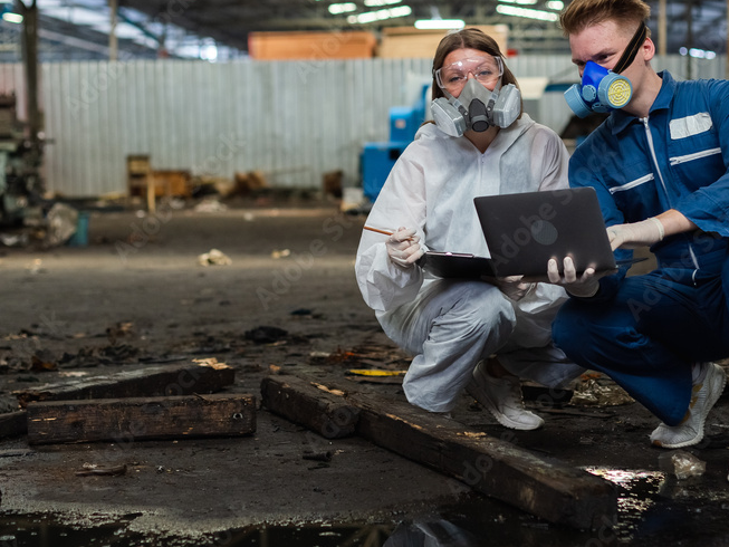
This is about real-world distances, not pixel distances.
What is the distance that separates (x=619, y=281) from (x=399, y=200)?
767mm

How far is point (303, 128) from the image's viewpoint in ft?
65.6

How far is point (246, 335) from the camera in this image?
5.46 m

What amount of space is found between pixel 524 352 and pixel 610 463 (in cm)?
54

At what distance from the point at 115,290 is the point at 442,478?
17.4 feet

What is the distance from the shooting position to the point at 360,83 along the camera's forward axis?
1968 centimetres

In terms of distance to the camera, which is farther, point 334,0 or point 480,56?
point 334,0

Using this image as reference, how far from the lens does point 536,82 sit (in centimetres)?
1418

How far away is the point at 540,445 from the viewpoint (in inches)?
124

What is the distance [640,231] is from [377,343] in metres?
2.67

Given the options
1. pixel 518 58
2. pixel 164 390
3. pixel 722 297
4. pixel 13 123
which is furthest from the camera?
pixel 518 58

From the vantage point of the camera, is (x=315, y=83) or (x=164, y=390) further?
(x=315, y=83)

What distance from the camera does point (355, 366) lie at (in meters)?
4.60

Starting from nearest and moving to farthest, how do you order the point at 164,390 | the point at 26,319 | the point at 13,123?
the point at 164,390 < the point at 26,319 < the point at 13,123

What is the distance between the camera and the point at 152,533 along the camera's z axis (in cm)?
246

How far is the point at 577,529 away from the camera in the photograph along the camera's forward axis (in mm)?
2340

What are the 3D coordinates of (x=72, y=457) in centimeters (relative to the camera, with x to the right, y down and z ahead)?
(-93, 59, 319)

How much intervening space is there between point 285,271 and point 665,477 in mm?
6256

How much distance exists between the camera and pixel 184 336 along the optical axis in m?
5.59

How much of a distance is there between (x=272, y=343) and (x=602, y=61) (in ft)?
9.67

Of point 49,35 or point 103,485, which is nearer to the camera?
point 103,485

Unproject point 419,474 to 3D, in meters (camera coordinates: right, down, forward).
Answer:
(0.16, 0.59, 2.87)

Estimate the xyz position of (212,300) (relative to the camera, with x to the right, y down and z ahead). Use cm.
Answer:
(-109, 19, 705)
